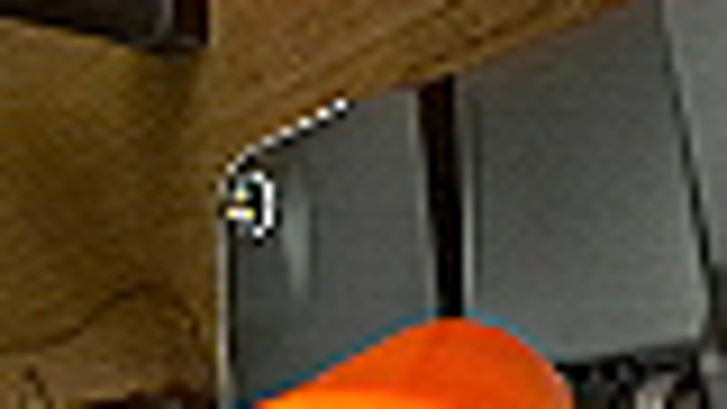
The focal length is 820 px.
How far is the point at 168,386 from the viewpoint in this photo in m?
1.113

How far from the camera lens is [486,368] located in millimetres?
145

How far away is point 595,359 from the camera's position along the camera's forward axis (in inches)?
20.00

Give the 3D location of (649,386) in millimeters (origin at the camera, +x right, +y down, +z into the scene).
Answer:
(141, 90, 389)

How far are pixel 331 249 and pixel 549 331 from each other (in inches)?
7.39

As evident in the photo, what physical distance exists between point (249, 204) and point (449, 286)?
200mm

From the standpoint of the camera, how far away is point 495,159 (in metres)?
0.602

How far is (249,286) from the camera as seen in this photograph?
0.699 m

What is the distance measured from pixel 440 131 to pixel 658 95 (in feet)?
0.559

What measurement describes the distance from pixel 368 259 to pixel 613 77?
221mm

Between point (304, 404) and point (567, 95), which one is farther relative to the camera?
point (567, 95)

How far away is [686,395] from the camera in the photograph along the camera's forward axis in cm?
37.8

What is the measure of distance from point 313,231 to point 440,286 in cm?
13.1

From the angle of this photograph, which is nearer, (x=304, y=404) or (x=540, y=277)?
(x=304, y=404)

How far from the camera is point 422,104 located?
2.033 feet

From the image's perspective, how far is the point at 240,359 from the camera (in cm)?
69.3

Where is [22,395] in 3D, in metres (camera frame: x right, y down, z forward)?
(-0.443, 0.254, 1.158)

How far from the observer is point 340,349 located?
24.41 inches

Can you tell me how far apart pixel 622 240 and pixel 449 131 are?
17.2 cm

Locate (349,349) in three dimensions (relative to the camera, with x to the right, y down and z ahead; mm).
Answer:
(-9, 108, 615)

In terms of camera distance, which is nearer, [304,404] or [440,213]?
[304,404]
